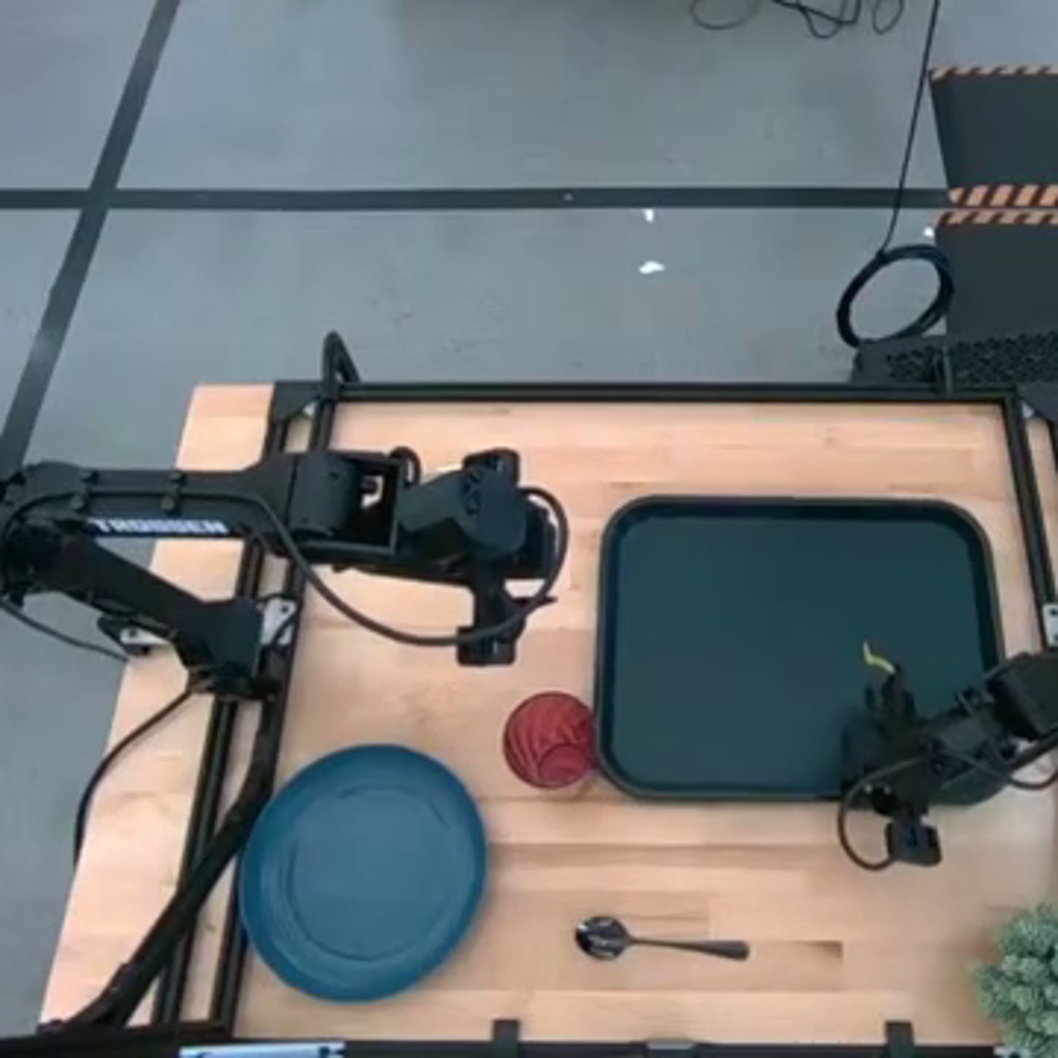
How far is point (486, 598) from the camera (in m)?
0.78
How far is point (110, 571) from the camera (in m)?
0.77
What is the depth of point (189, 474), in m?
0.65
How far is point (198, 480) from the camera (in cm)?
64.5
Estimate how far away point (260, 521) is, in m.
0.63
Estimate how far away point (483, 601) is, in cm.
77.5
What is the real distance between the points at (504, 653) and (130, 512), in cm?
28.6
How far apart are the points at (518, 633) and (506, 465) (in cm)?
13.9
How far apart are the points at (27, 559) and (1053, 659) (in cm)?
78.3
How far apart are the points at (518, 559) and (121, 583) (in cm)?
34.4
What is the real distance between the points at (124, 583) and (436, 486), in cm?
33.5
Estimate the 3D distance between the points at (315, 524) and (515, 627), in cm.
19.9
